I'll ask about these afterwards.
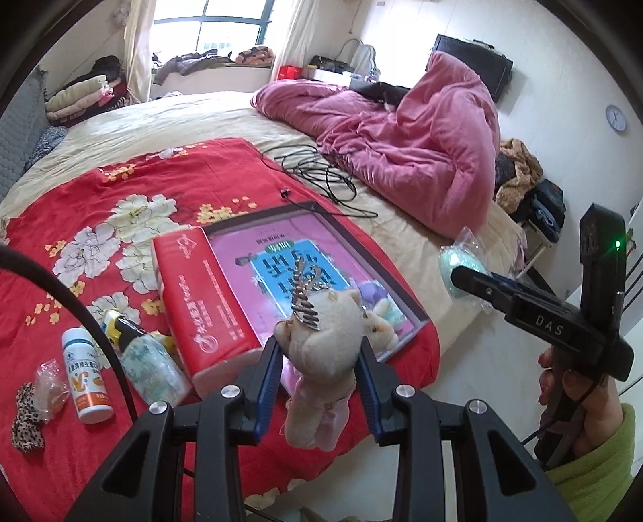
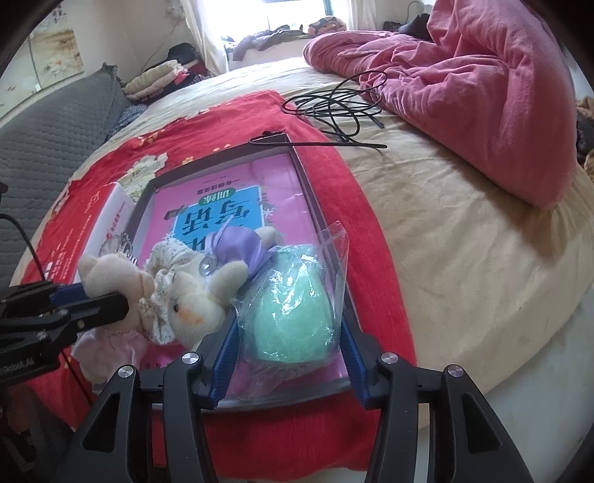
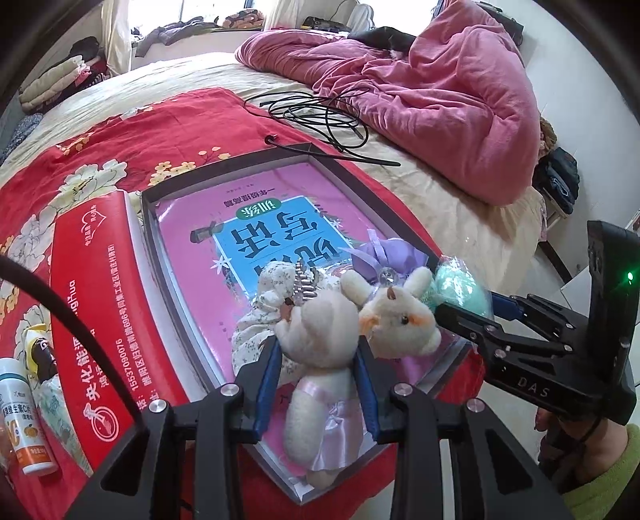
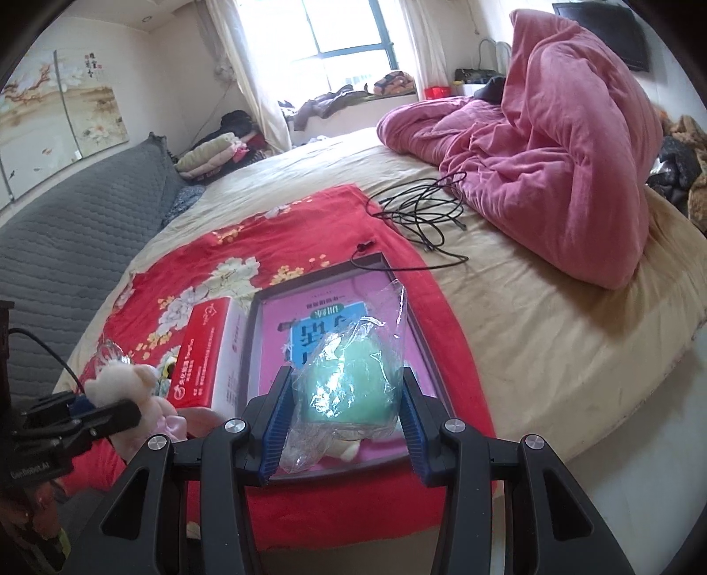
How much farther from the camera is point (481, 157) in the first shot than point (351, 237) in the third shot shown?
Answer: 13 centimetres
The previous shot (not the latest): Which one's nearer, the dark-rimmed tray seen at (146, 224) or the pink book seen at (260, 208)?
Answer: the dark-rimmed tray
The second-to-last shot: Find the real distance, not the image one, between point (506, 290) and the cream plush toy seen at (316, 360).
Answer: 34 centimetres
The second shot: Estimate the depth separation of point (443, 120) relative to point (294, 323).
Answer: 13 centimetres
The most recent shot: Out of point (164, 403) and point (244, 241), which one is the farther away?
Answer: point (244, 241)
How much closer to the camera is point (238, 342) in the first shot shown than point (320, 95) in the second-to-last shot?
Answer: 31 centimetres
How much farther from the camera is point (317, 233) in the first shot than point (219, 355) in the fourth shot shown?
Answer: 15 centimetres
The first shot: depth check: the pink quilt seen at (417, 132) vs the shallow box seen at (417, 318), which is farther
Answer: the pink quilt
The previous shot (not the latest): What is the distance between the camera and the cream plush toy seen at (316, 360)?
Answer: 10 centimetres
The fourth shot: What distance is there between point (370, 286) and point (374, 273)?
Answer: 3 centimetres
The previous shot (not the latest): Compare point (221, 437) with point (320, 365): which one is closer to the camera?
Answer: point (221, 437)
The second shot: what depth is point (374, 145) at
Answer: 29 centimetres
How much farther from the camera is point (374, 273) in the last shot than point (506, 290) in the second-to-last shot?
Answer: 15 centimetres
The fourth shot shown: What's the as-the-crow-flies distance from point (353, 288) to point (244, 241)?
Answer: 40 centimetres
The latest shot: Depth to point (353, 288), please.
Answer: 42 centimetres
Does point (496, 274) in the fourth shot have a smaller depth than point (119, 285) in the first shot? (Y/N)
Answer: N
